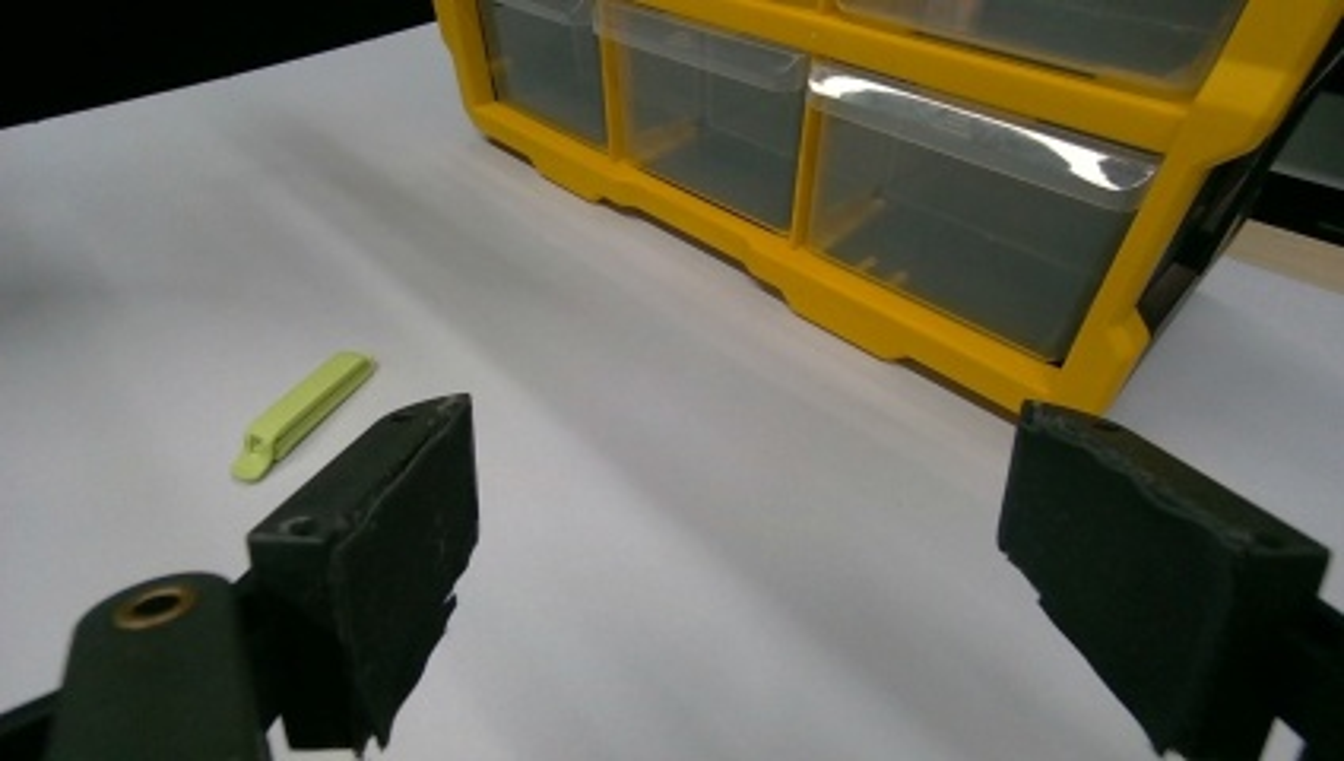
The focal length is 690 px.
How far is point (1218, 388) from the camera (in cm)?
26.6
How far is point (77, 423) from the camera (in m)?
0.272
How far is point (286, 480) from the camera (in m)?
0.248
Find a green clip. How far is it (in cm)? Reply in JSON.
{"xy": [315, 397], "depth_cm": 26.3}
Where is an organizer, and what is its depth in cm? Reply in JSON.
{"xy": [958, 166], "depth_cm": 23.4}
